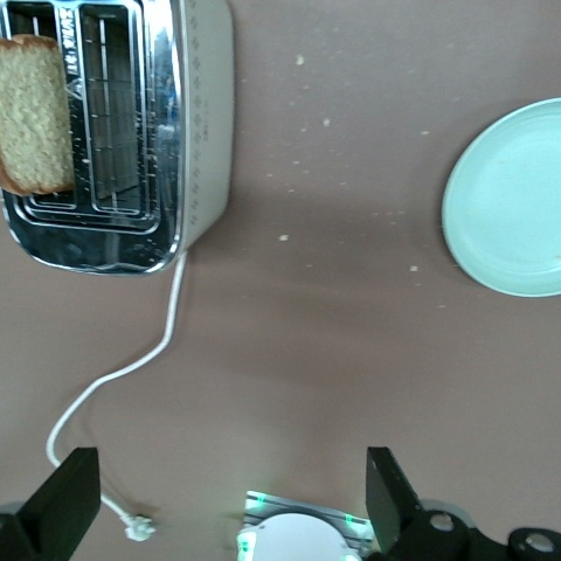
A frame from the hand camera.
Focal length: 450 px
**How far ahead of your fingertips is the mint-green plate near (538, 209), counting only the way the gripper faces? Give it in inches.**
12.4

**How far ahead of your fingertips is the bread slice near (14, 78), counting only the way the gripper faces? Give it in inches.**
5.9

**How far ahead of your fingertips is the toaster, counting only the way the gripper faces? Give it in inches.**
6.2

**How far must the arm move sideways so the gripper is aligned with the bread slice? Give it in inches. Count right as positive.**
-6.1

**The toaster: left or right of the hand?**
left

**Sideways move to line up with the mint-green plate, please. Give it in inches. Positive means right.**
11.6

**For the mint-green plate, give the up-or-down offset from the gripper's boresight in the wrist image. Give it in inches. Positive means down.**
-4.5

